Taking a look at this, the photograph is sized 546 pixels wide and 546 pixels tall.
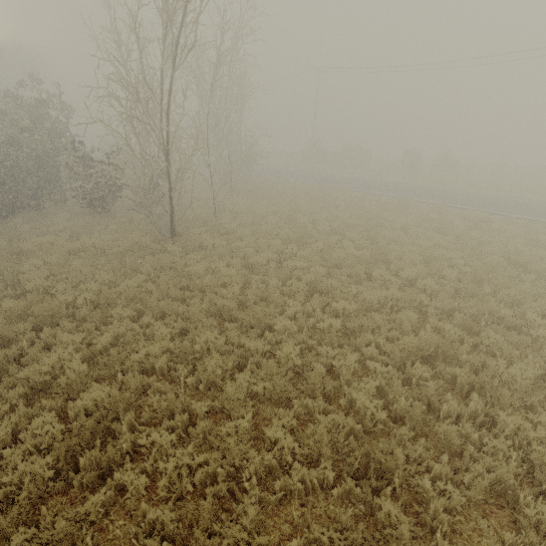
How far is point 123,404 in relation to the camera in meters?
5.64

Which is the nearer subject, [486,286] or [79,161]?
[486,286]

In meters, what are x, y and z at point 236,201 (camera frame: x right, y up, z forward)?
(-2.52, 4.92, 22.40)

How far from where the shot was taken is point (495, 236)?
14.8 meters

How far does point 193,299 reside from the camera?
9.17m

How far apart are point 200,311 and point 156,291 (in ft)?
5.17

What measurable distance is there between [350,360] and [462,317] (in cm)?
369

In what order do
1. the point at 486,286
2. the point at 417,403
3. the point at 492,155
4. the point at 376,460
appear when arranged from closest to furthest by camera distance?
the point at 376,460
the point at 417,403
the point at 486,286
the point at 492,155

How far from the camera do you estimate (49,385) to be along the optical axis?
616cm

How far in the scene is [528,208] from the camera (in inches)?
783

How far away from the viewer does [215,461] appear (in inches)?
179

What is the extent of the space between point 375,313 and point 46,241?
13.4 meters

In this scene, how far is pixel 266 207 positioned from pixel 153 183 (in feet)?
30.7

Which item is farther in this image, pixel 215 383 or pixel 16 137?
pixel 16 137

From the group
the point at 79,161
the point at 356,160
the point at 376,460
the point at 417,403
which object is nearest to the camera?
the point at 376,460

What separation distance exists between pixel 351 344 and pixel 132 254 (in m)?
9.38

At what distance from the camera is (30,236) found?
14439mm

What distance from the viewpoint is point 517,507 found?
410 centimetres

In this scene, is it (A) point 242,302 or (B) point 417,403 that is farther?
(A) point 242,302

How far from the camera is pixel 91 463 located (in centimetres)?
459

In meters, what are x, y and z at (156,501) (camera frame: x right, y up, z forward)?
(-1.62, -3.20, 4.36)
